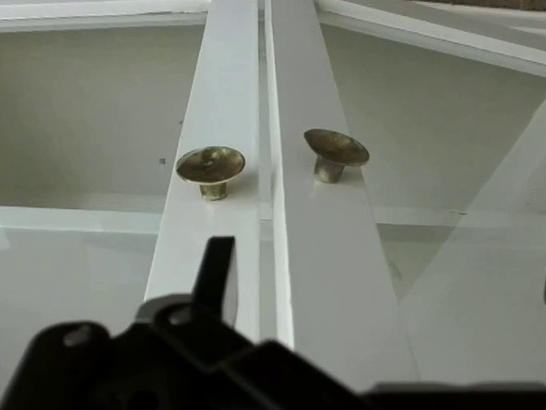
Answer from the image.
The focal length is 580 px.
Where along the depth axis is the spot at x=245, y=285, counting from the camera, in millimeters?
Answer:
279 millimetres
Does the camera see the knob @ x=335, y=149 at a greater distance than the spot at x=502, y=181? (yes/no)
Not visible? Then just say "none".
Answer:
no
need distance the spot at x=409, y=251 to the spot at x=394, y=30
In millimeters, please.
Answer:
363 millimetres
